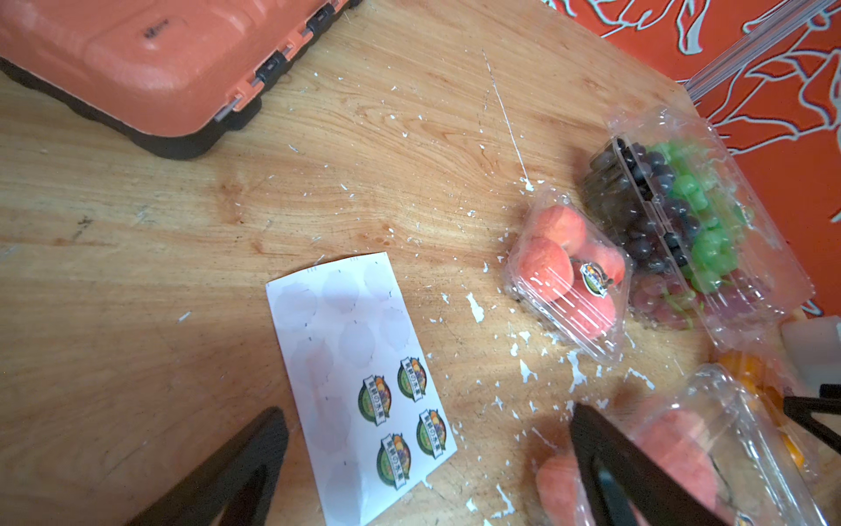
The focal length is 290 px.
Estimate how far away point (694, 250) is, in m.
0.260
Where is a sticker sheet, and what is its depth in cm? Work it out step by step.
Pixel: (346, 364)
Opposite edges: (296, 407), (431, 371)
Span in pixels = sqrt((431 - 296)**2 + (407 - 371)**2) = 140 px
Real span ~ 7.4 cm
Distance from the camera = focal length * real span / span in pixels = 290 * 7.4 / 140 = 15.3 cm
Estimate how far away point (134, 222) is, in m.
0.144
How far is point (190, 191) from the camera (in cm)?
15.9
